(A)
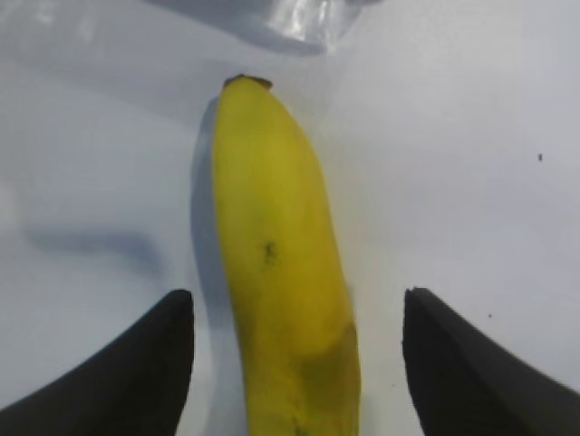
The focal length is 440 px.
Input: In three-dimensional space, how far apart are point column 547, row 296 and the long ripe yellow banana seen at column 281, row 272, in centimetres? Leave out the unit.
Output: 10.1
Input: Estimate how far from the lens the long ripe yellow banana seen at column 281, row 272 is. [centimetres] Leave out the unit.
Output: 11.3
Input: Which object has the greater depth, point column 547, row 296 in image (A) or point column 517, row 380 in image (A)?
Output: point column 547, row 296 in image (A)
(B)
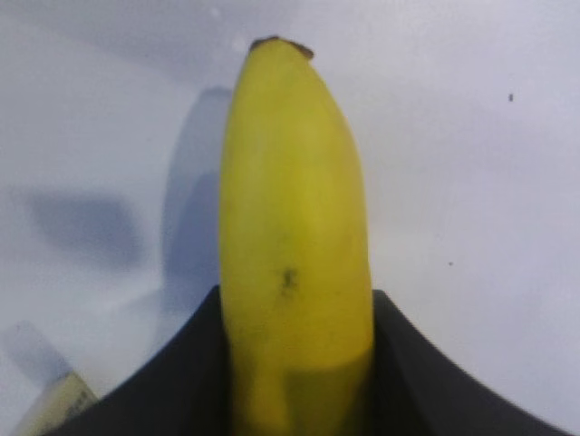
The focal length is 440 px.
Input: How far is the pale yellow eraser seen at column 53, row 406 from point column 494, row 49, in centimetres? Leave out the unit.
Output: 17.0
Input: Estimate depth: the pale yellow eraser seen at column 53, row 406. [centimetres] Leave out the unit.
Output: 13.4
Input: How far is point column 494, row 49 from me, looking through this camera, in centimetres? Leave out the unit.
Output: 13.6
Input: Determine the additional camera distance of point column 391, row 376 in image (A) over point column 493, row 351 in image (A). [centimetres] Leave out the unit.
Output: 7.0
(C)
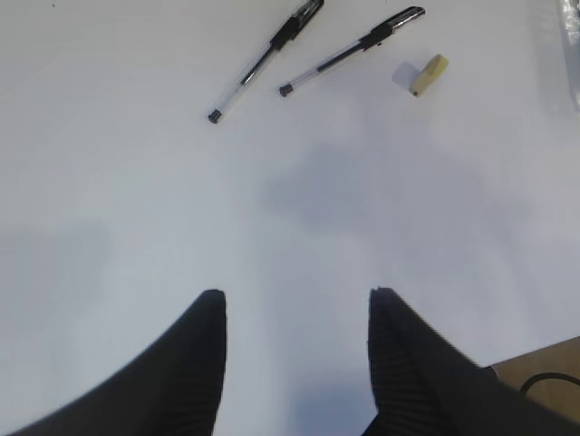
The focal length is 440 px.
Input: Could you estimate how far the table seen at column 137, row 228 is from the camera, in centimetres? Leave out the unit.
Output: 32.8
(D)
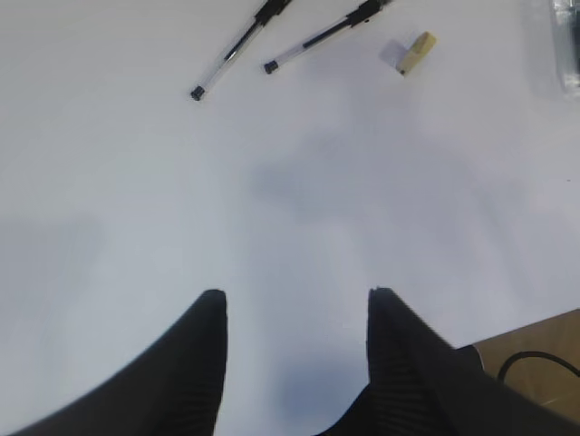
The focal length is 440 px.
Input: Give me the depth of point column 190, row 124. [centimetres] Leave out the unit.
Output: 34.0
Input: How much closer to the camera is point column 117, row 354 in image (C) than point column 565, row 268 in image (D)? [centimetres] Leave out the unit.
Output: 6.5
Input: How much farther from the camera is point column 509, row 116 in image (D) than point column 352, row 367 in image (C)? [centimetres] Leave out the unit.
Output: 5.9
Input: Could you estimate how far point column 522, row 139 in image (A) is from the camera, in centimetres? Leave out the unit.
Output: 14.8
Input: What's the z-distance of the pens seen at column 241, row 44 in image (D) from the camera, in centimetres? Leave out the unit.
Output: 35.5
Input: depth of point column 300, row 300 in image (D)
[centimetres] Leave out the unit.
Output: 33.2
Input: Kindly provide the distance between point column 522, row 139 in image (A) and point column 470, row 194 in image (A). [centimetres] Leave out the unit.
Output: 2.4
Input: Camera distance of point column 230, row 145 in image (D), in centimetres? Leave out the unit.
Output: 34.3
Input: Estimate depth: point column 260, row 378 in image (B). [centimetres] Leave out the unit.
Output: 8.8
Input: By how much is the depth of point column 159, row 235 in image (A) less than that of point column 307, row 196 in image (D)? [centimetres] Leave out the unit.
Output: 20.0
